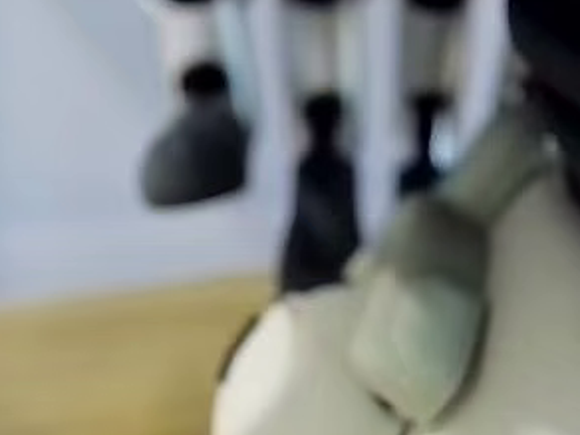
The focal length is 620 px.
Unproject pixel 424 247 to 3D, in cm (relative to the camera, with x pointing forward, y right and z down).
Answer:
(8.6, 1.9, 0.4)

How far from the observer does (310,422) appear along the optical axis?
87mm

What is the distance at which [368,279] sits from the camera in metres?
0.089

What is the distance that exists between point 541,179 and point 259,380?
52 mm

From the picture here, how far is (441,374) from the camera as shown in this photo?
0.079 m

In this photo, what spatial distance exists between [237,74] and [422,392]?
0.294 feet

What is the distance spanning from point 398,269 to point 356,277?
0.038 ft

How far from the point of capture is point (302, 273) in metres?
0.153

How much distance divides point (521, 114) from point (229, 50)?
70 mm

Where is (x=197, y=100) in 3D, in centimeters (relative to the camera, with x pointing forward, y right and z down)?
(14.5, -2.0, -2.6)

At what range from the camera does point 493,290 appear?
0.085 metres

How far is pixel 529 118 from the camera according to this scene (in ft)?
0.302

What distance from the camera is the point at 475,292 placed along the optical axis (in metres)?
0.084

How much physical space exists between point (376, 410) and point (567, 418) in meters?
0.026

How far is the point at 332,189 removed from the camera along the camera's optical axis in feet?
0.483

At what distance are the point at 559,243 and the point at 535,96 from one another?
2.3 cm

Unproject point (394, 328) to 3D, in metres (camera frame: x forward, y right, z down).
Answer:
(0.081, 0.014, 0.015)

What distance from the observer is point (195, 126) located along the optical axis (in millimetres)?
145
